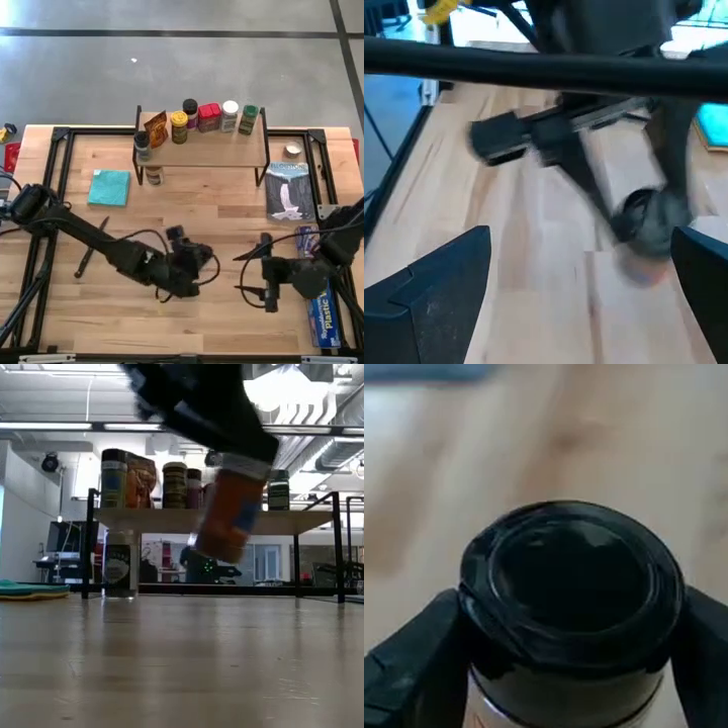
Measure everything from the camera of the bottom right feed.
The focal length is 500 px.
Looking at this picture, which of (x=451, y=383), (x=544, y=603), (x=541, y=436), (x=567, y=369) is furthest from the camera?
(x=451, y=383)

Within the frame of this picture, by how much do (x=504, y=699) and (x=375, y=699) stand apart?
0.035m

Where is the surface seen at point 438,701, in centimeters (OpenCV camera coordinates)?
(-1.6, 2.2, 7.3)

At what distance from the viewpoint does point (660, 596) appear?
9.2 centimetres

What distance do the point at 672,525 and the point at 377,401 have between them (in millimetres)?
266

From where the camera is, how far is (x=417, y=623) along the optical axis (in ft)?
0.283

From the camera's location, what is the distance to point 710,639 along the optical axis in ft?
0.274

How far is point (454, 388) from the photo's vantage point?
38.1cm

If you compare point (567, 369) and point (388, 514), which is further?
point (567, 369)

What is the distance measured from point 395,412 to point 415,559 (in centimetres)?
14.5

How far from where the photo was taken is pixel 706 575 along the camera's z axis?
0.821 feet

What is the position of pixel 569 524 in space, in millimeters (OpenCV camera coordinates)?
(5, -5, 103)

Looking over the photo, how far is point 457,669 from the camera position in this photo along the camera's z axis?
3.28 inches

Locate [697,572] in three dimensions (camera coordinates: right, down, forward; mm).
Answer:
(75, 13, 252)

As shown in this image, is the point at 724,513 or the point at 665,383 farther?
the point at 665,383

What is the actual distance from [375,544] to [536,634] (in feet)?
0.844

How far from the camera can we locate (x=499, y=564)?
0.096 m

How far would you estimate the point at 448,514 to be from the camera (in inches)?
12.44

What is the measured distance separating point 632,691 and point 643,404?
26.0 centimetres

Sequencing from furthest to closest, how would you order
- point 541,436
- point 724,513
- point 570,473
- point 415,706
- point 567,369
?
point 567,369, point 541,436, point 570,473, point 724,513, point 415,706

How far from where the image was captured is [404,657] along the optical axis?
7.5cm

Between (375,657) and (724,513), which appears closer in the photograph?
(375,657)
